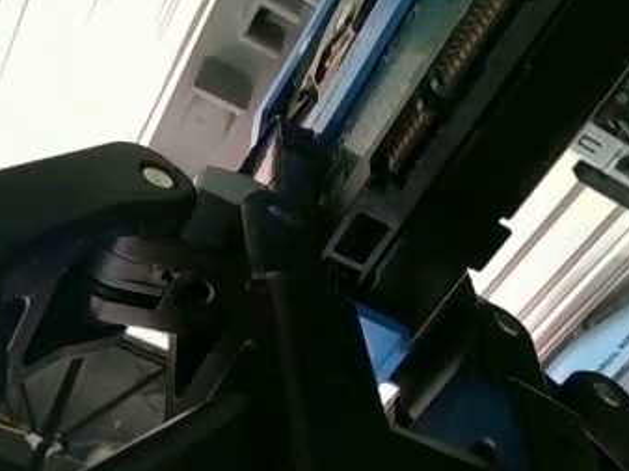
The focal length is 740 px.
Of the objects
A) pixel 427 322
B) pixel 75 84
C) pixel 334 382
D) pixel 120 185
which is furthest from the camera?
pixel 75 84

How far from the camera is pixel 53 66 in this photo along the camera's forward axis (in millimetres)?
505

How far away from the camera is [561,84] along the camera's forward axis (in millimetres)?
107

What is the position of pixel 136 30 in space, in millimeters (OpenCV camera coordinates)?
(-118, -136, 492)

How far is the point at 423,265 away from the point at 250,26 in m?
0.355

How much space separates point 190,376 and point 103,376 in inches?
65.62

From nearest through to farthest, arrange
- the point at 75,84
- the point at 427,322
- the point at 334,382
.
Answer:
the point at 334,382 < the point at 427,322 < the point at 75,84

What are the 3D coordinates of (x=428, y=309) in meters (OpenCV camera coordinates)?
(0.019, 0.013, 0.125)

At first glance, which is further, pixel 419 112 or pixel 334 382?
pixel 419 112

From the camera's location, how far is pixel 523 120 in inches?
4.31

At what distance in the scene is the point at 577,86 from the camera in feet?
0.350

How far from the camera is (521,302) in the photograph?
61.0cm

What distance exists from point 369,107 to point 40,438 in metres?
1.470

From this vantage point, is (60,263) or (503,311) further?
(503,311)

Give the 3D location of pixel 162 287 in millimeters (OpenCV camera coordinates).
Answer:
(-22, 8, 109)

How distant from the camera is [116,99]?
1.702 feet

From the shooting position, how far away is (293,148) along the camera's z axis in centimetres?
14.6

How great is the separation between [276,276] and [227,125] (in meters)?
0.429

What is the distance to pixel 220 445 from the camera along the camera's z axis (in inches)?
3.02

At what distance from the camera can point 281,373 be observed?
82 mm

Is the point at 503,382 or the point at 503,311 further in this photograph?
the point at 503,311
